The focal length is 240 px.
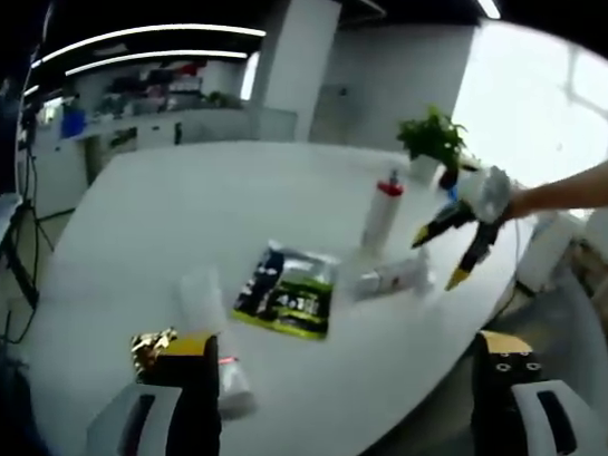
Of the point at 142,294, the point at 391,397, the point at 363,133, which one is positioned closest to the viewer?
the point at 391,397

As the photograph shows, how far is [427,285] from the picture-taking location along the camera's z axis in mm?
345

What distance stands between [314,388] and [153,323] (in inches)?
7.61

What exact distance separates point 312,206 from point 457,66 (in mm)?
2523

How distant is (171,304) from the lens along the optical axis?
25.0 cm

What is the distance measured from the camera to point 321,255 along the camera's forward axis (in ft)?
1.260

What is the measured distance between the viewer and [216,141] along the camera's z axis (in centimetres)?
118.9

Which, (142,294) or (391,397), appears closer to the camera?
(391,397)

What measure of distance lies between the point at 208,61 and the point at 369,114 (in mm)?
3981

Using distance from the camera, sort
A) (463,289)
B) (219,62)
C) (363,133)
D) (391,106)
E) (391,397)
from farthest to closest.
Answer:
1. (219,62)
2. (363,133)
3. (391,106)
4. (463,289)
5. (391,397)

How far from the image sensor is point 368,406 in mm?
174

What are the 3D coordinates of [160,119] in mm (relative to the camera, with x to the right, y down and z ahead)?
(-1349, -974, 1706)

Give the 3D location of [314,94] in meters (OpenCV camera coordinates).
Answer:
(0.074, -1.686, 2.653)

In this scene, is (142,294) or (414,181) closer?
(142,294)

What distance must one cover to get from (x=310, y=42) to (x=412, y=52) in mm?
1200

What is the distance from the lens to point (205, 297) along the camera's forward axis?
27.3 centimetres

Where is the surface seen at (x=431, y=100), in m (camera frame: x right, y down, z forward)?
(1.327, -1.419, 2.043)

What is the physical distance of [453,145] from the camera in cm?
87.3

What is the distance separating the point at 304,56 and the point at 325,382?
299.2cm

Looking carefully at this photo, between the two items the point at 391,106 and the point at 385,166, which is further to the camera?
the point at 391,106

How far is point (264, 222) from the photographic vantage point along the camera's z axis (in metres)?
0.454

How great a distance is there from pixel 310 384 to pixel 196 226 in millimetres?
327

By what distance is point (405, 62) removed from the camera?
2.121 meters
